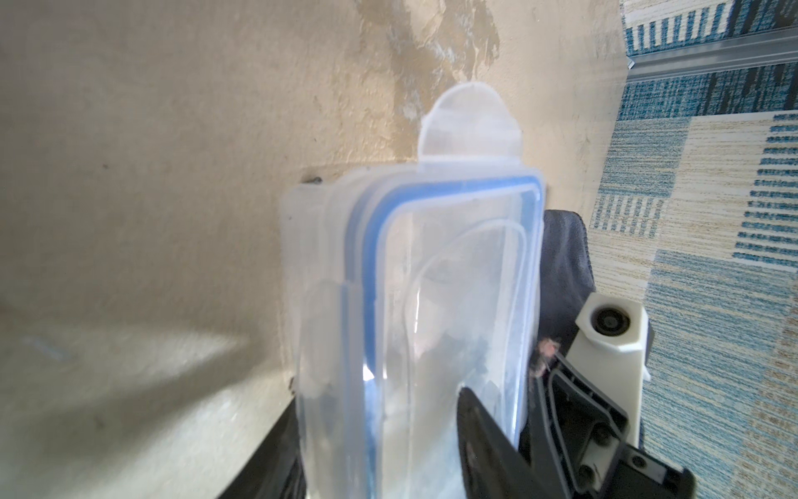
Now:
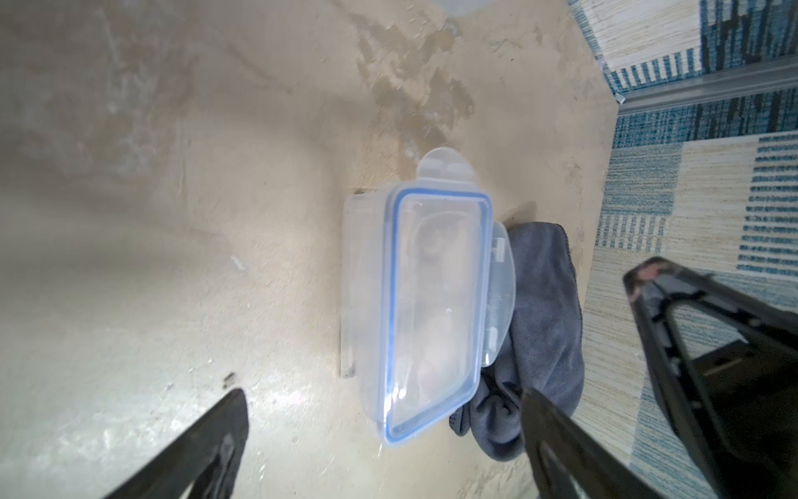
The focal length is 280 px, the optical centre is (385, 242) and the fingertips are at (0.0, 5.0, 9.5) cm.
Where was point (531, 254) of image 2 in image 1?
[549, 252]
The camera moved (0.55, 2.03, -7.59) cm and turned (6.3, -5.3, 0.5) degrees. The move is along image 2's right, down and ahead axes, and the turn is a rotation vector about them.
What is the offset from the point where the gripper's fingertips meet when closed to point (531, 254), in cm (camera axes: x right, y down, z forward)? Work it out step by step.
Same point in image 1: (549, 252)
Lens distortion: small
With the camera's turn undone = (549, 252) rotated by (-6.3, 5.3, -0.5) degrees = (588, 283)
Disparity in x = 588 - 531 = 57 px
Pixels from centre = 588 - 385 = 203 px
Depth = (focal length * move right - pixels from centre * move ahead) / disparity = (280 * 0.55 - 203 * (-7.59)) / 57 = (154 - (-1540.77)) / 57 = 1694.77 / 57 = 29.7 cm
Right of the camera = (x - centre x) * depth / focal length = (531 - 385) * 29.7 / 280 = 15.5 cm
Down from the camera = (y - centre y) * depth / focal length = (254 - 242) * 29.7 / 280 = 1.3 cm
Offset = (right, down, depth) - fingertips = (15.5, 1.3, 29.7) - (0.0, 5.0, 9.5) = (15.5, -3.7, 20.2) cm
Is that point where the fingertips would close? no
